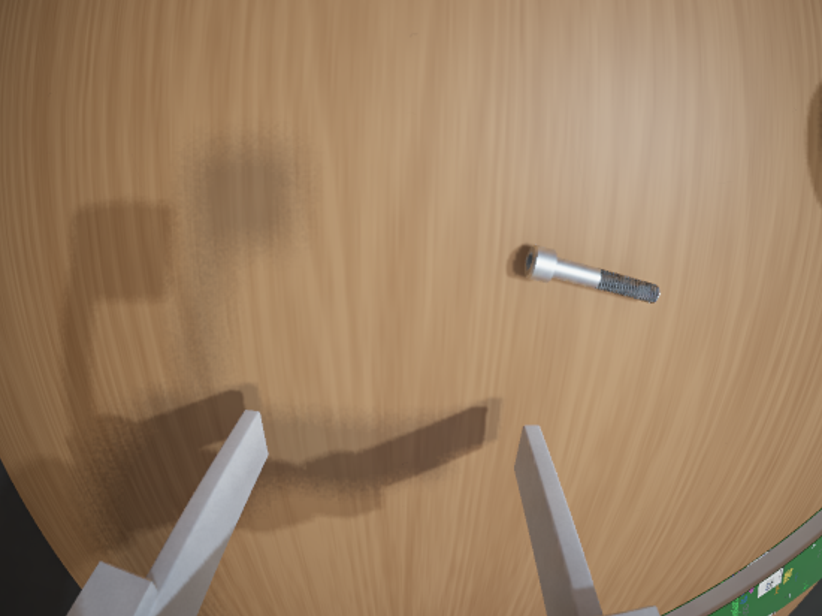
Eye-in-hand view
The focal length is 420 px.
Prompt: What two moves in the plane perpendicular to the gripper's axis would put the TCP in line with the bolt near [585, 275], in cm? Round it.
Response: 7 cm to the right and 6 cm up should do it.

Prompt: How big is the sideways gap from the hand to the book near [756, 586], and which way, in cm? Round it.
Response: Best guess: 28 cm to the right.

Prompt: Identify whether the end effector should move up or down in the wrist image to point at the book near [756, 586].
Response: Down, toward the book near [756, 586].

Prompt: Compute the displacement from the fingertips to point [156, 504] in the end-effector frame. Measure in cm. Round it.
Response: It's 15 cm to the left, 9 cm down and 2 cm forward.

